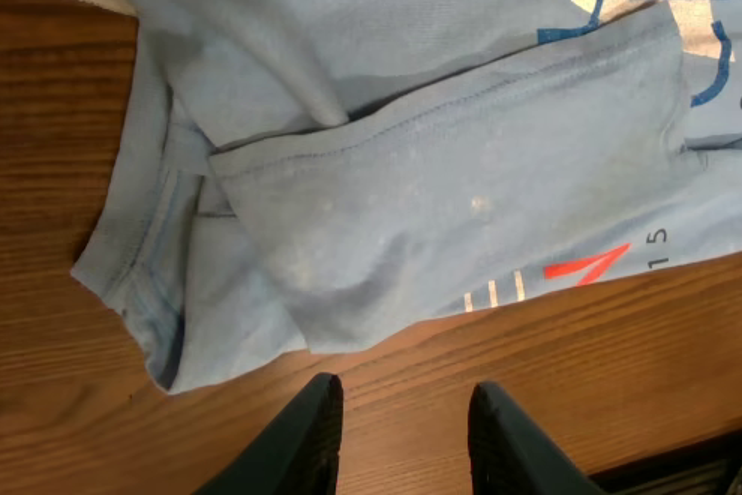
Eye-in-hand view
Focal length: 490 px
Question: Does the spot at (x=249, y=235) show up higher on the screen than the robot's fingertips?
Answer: Yes.

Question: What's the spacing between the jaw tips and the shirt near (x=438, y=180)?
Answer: 0.122 m away.

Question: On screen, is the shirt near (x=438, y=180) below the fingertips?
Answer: No.

